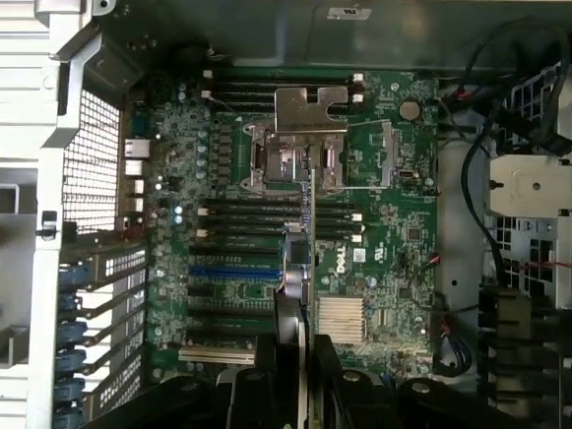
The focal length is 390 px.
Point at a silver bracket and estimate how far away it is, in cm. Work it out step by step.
Location: (532, 185)
Opposite edges: (533, 216), (535, 155)
Span in the image = √((535 − 533)² + (216 − 155)²) = 61 px
True span ≈ 4.8 cm
Depth = focal length × true span / span in the image = 390 × 4.8 / 61 = 30.7 cm
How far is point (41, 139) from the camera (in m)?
0.425
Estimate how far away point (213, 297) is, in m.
0.389
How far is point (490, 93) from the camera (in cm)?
36.8
